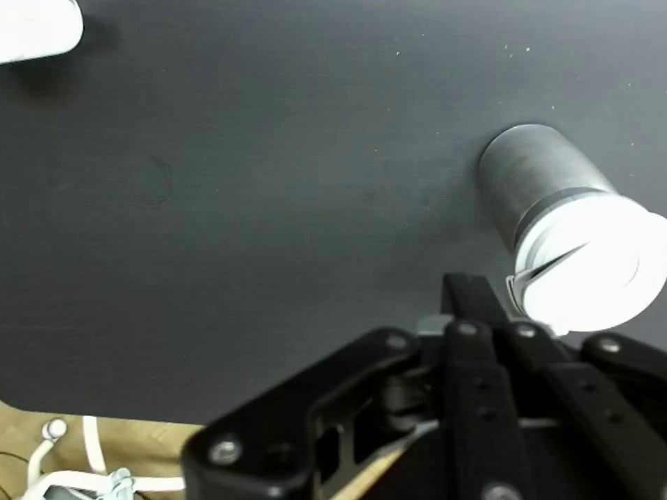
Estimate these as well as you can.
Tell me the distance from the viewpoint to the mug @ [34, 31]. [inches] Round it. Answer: 18
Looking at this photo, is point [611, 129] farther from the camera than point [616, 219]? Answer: Yes
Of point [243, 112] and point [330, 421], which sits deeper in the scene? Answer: point [243, 112]
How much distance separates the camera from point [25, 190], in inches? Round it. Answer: 24
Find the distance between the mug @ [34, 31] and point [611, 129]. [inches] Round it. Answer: 21
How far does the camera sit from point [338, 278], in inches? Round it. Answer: 23
